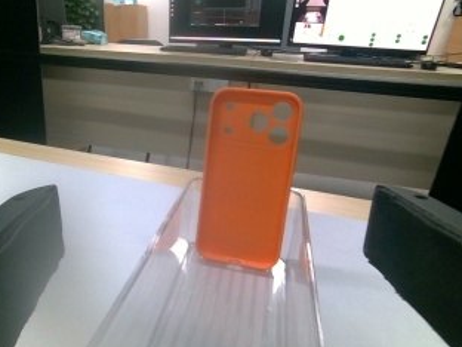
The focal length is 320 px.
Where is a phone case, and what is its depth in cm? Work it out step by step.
Position in the image: (249, 177)
Edges: (237, 264), (258, 89)
Span in the image = √((258 - 237)² + (264 - 89)²) = 176 px
True span ≈ 15.4 cm
Depth = focal length · true span / span in the image = 320 · 15.4 / 176 = 28.0 cm
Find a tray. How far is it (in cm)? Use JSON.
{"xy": [219, 309], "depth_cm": 24.7}
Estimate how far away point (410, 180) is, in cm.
138.4
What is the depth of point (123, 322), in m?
0.17
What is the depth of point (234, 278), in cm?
27.6
